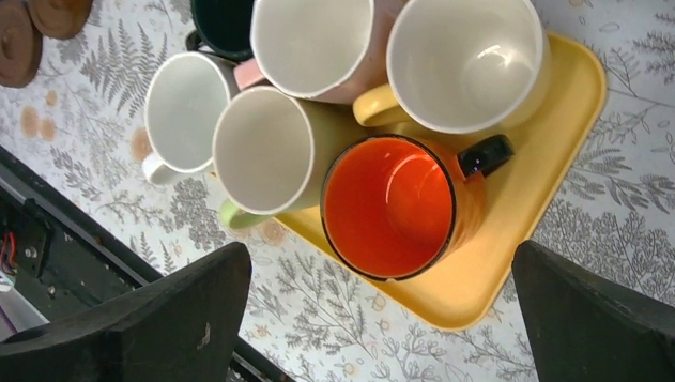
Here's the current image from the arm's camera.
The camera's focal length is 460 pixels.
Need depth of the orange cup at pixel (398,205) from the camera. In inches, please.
13.5 in

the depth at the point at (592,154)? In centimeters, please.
28.9 cm

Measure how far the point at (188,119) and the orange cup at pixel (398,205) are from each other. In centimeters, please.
17.3 cm

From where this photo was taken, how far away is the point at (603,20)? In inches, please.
11.1 in

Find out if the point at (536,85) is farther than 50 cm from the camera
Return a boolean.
False

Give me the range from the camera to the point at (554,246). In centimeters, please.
30.4 cm

